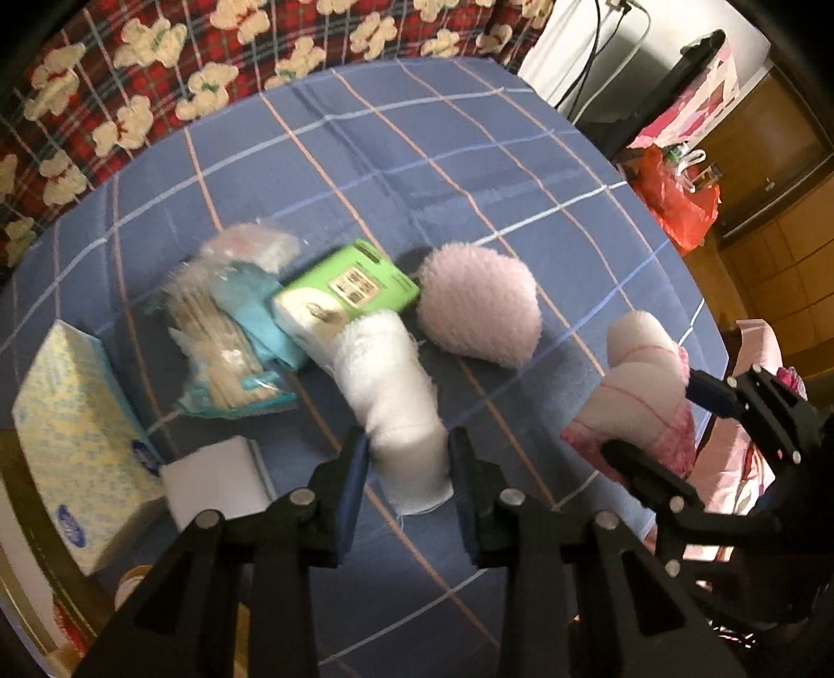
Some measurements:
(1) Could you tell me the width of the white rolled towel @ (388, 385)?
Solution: 3.2 cm.
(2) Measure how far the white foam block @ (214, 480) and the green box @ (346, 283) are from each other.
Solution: 12.3 cm.
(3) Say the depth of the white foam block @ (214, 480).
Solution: 12.9 cm.
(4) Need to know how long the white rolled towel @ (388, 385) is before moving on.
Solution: 8.3 cm.
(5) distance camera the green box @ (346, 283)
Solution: 16.1 cm.
